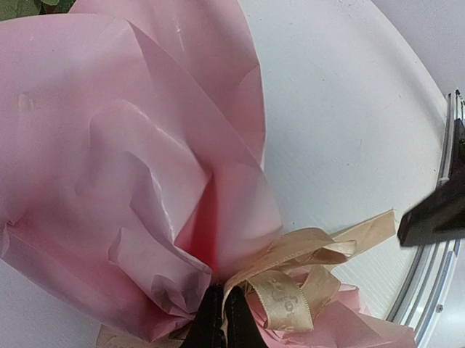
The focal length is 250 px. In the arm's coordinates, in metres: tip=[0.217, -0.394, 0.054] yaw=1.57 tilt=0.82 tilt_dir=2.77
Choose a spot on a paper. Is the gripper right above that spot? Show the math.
Paper: at (109, 181)
Going straight down, the gripper lands at: (196, 278)
Error right in the image ≈ -0.048 m
Error up in the image ≈ 0.041 m
Image right, in the arm's axes = (cos(yaw), sin(yaw)) = (cos(1.57), sin(1.57)) = (0.001, 1.000)
Image up, in the arm's axes = (-sin(yaw), cos(yaw)) = (-1.000, 0.001)
Move = error right × image right + error up × image up = -0.048 × (0.001, 1.000) + 0.041 × (-1.000, 0.001) = (-0.041, -0.048) m
New position = tip + move = (0.217, -0.394) + (-0.041, -0.048) = (0.176, -0.442) m
Length of the move = √((-0.041)² + (-0.048)²) = 0.063 m
Lined up (within 0.02 m)? 0.063 ≥ 0.02, so no
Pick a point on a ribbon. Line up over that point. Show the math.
Ribbon: at (280, 297)
Going straight down, the gripper lands at: (196, 278)
Error right in the image ≈ 0.016 m
Error up in the image ≈ 0.000 m
Image right, in the arm's axes = (cos(yaw), sin(yaw)) = (cos(1.57), sin(1.57)) = (0.001, 1.000)
Image up, in the arm's axes = (-sin(yaw), cos(yaw)) = (-1.000, 0.001)
Move = error right × image right + error up × image up = 0.016 × (0.001, 1.000) + 0.000 × (-1.000, 0.001) = (0.000, 0.016) m
New position = tip + move = (0.217, -0.394) + (0.000, 0.016) = (0.217, -0.378) m
Length of the move = √(0.000² + 0.016²) = 0.016 m
Lined up to begin with (within 0.02 m)? 0.016 < 0.02, so yes
